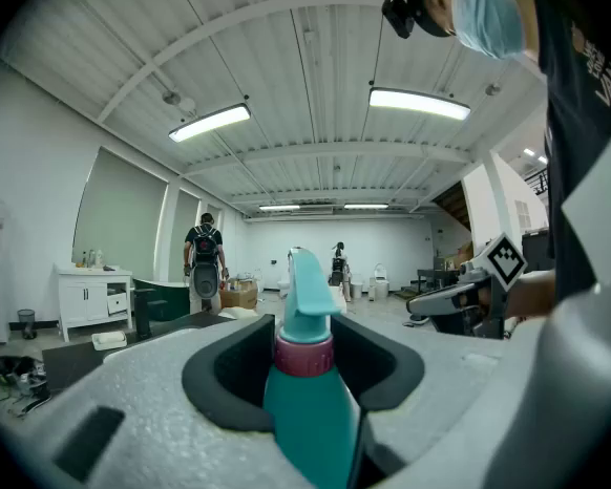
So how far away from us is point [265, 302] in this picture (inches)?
Roughly 155.9 in.

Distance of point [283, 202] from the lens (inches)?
It's about 185.4 in away.

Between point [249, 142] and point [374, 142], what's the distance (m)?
Around 2.035 m, point to point.

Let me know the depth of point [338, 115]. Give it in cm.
It's 173.4 cm away.

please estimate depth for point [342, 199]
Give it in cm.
Close to 462.4 cm.

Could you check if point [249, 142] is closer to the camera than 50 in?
No.

